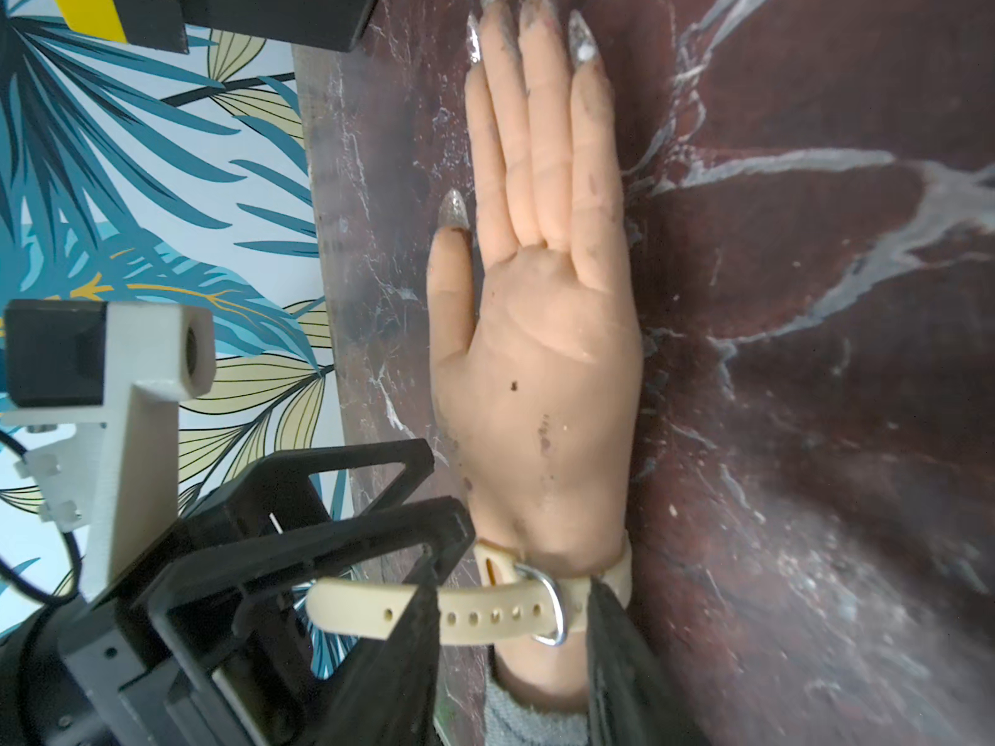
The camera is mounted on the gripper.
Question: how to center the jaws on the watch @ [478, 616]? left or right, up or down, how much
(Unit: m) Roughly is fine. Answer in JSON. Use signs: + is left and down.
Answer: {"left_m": 0.01, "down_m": 0.02}

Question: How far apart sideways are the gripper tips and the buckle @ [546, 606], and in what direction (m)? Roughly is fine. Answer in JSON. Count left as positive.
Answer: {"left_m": -0.01}

